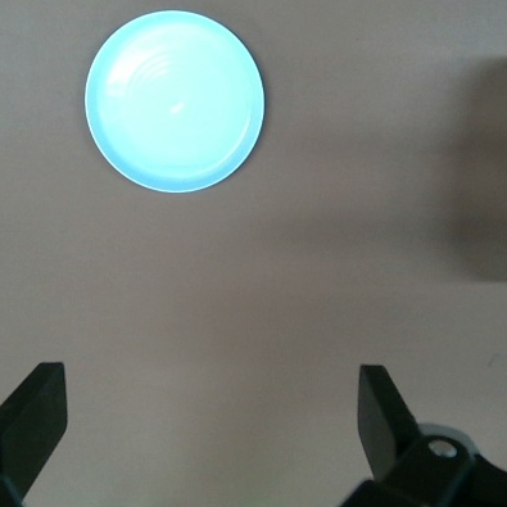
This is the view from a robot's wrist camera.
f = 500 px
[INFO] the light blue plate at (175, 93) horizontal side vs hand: Left
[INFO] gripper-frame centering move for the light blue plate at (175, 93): Left 2.4 inches, then up 5.8 inches
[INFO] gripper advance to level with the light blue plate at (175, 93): 14.7 inches
